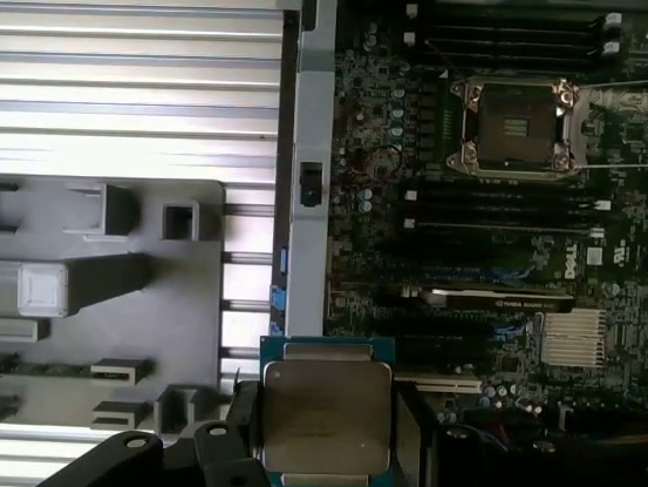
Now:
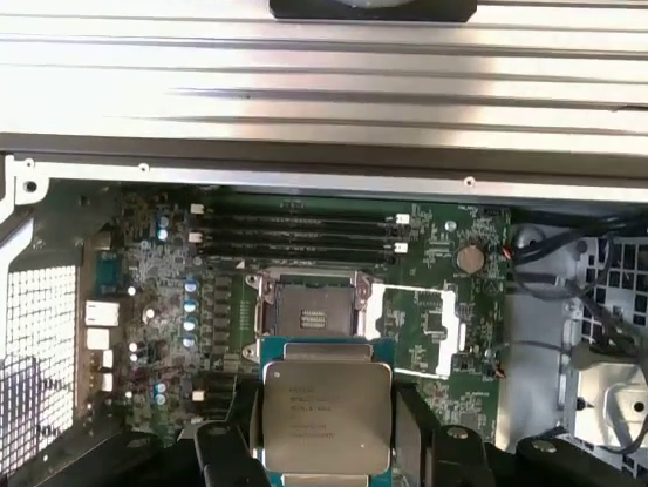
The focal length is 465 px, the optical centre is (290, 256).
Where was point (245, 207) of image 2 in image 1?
[449, 16]
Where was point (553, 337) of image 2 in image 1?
out of view
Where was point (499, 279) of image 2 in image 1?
out of view
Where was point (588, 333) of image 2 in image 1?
out of view
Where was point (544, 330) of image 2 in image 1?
out of view
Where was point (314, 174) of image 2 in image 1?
out of view
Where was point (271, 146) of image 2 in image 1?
out of view
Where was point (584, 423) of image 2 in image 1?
out of view
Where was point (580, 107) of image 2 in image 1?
out of view
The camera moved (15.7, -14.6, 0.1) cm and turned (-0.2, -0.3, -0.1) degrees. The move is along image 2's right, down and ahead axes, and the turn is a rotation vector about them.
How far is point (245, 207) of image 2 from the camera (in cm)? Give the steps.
Same point in image 1: (449, 16)
Lens distortion: small
Corrected for the turn = (449, 16) rotated by (0.2, 0.3, 0.1) degrees = (452, 14)
Parallax in x = 452 - 245 = 207 px
Pixels from centre = 452 - 290 = 162 px
Depth = (focal length * move right - pixels from centre * move ahead) / parallax = (465 * 15.7 - 162 * 0.1) / 207 = (7300.5 - 16.2) / 207 = 7284.3 / 207 = 35.2 cm
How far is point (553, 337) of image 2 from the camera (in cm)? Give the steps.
Same point in image 1: out of view, so can't triangulate
Depth ~ 36.4 cm
